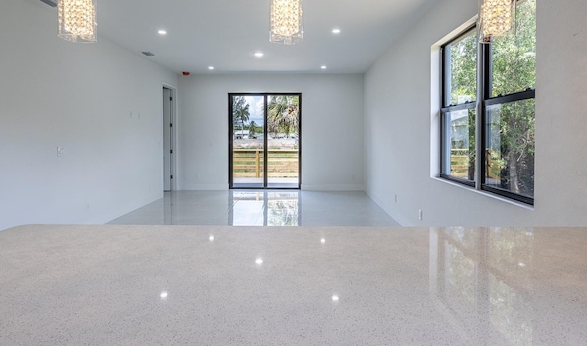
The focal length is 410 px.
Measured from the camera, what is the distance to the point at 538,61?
257 centimetres

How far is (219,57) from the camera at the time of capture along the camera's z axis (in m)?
7.39

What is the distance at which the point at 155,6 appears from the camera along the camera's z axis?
453cm

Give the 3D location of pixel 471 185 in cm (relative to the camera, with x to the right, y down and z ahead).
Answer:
(165, 12, 378)

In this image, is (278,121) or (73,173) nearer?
(73,173)

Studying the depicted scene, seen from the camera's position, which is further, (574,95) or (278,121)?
(278,121)

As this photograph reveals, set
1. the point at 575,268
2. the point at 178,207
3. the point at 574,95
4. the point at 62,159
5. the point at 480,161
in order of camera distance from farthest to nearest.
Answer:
1. the point at 178,207
2. the point at 62,159
3. the point at 480,161
4. the point at 574,95
5. the point at 575,268

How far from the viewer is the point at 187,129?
9400 mm

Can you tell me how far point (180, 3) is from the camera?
4.44m

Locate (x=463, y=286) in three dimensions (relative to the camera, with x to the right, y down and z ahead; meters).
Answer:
(0.37, 0.25, 0.89)

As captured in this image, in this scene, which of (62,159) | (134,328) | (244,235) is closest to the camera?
(134,328)

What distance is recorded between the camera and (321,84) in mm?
9285

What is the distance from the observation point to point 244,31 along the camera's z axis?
5.59 meters

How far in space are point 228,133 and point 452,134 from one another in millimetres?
5970

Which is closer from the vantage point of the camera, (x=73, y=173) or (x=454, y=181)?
(x=454, y=181)

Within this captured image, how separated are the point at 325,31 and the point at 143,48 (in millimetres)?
3053

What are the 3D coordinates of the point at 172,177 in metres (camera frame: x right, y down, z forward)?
(-2.81, 0.12, 9.40)

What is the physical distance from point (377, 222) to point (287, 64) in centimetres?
388

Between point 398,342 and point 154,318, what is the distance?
425 millimetres

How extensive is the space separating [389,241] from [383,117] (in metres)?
6.11

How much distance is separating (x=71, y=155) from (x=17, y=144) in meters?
0.97

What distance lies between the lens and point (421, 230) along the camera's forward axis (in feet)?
4.74

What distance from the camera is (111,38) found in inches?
235
